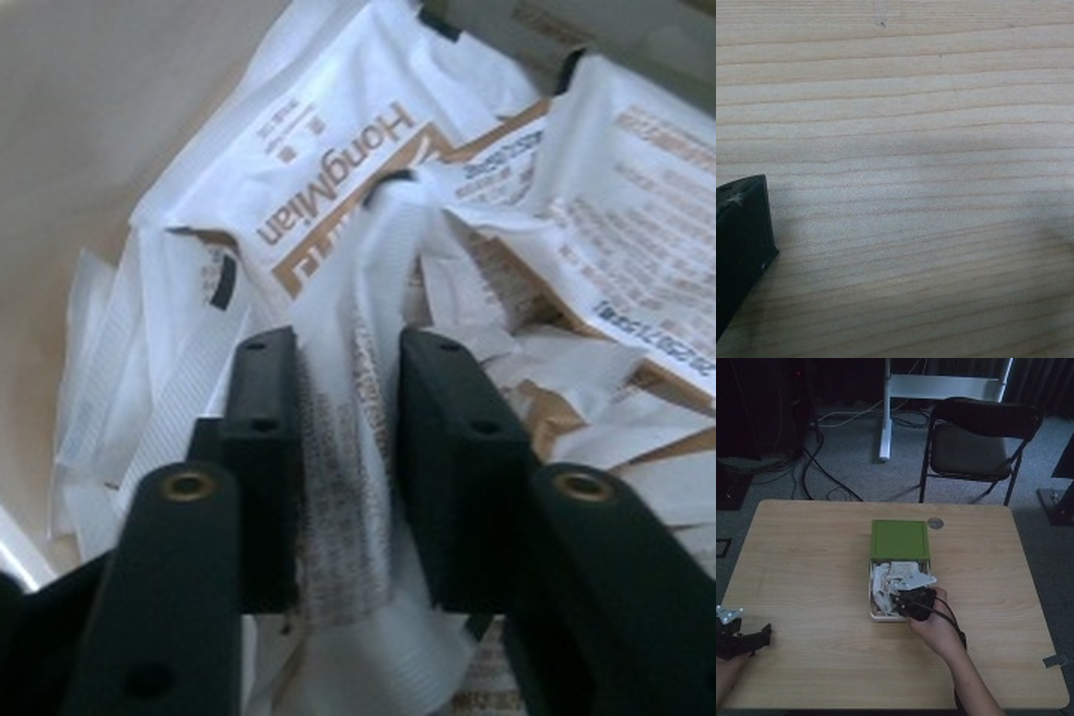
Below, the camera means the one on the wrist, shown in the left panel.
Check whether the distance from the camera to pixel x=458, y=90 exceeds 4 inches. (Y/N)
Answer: Y
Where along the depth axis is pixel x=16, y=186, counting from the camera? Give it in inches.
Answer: 3.8 inches
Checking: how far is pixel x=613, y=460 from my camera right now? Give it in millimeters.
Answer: 107 millimeters
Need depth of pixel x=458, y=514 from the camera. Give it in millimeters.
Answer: 75 millimeters
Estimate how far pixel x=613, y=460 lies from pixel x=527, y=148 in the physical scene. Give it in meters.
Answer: 0.058 meters
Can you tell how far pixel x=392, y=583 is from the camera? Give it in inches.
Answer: 3.3 inches
